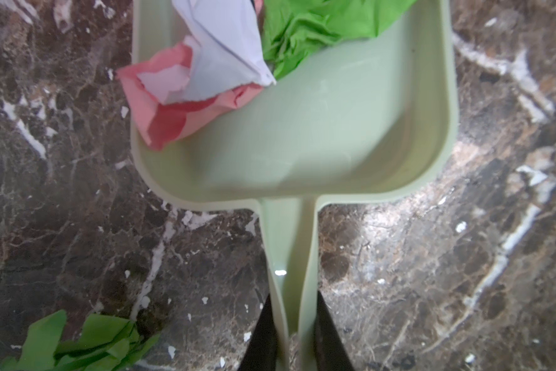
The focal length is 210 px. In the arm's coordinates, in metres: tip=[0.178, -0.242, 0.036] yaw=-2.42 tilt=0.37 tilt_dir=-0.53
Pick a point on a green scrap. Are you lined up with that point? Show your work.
Green scrap: at (80, 346)
Spot straight below the gripper: (298, 269)
Error right in the picture ≈ -0.127 m
Error up in the picture ≈ -0.043 m
Picture right, in the arm's axes = (cos(yaw), sin(yaw)) = (cos(-2.42), sin(-2.42)) = (-0.751, -0.661)
Picture up, in the arm's axes = (-sin(yaw), cos(yaw)) = (0.661, -0.751)
Move = error right × picture right + error up × picture up = -0.127 × (-0.751, -0.661) + (-0.043) × (0.661, -0.751) = (0.067, 0.116) m
New position = tip + move = (0.178, -0.242) + (0.067, 0.116) = (0.245, -0.126) m
Length of the move = √(0.067² + 0.116²) = 0.134 m
Lined up (within 0.02 m)? 0.134 ≥ 0.02, so no
